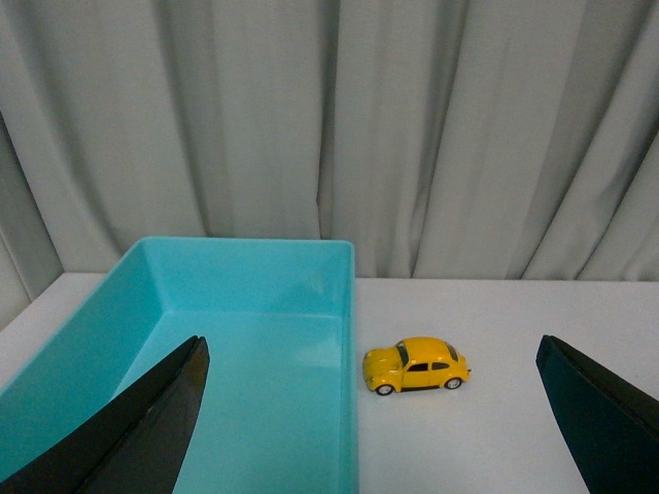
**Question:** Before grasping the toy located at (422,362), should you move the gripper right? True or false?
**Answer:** True

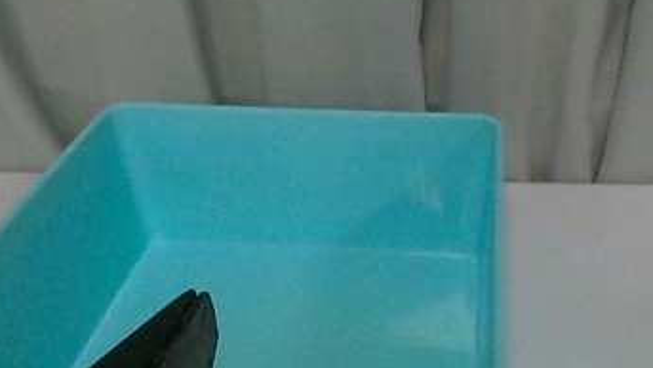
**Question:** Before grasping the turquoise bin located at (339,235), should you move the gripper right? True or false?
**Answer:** False

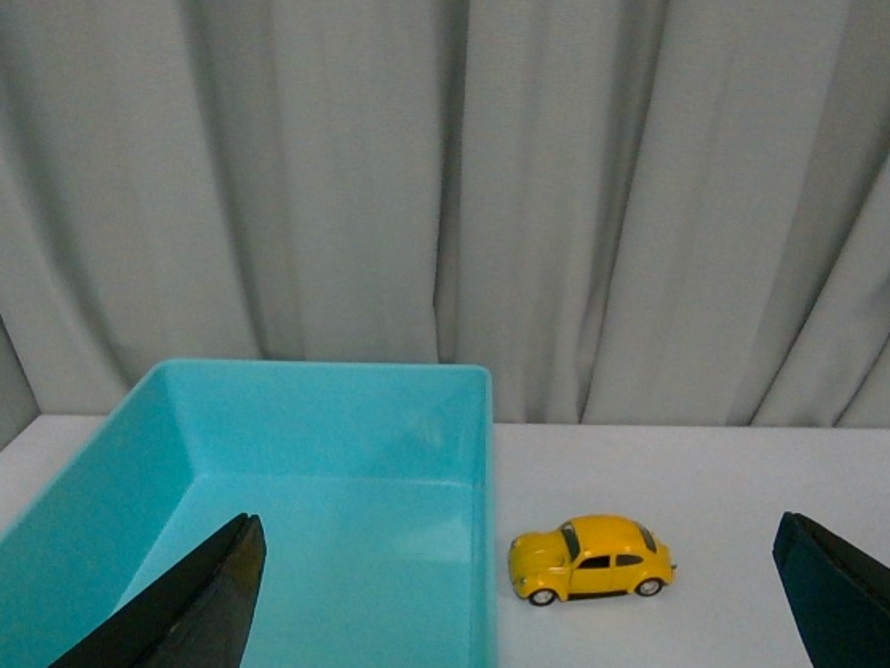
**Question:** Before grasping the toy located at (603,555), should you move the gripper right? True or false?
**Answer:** True

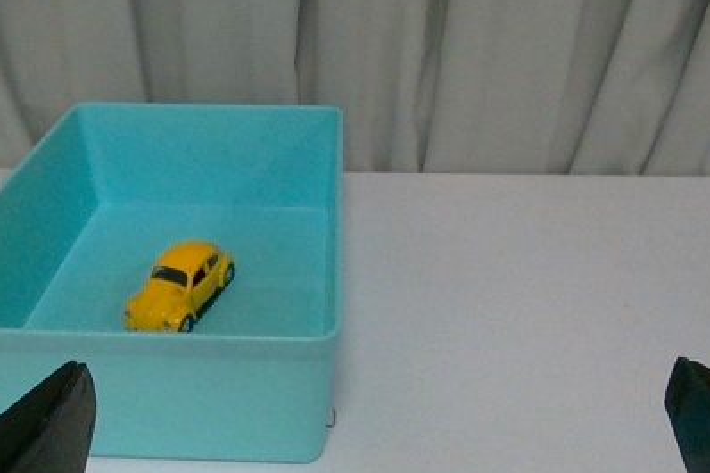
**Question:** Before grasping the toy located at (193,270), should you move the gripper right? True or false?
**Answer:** False

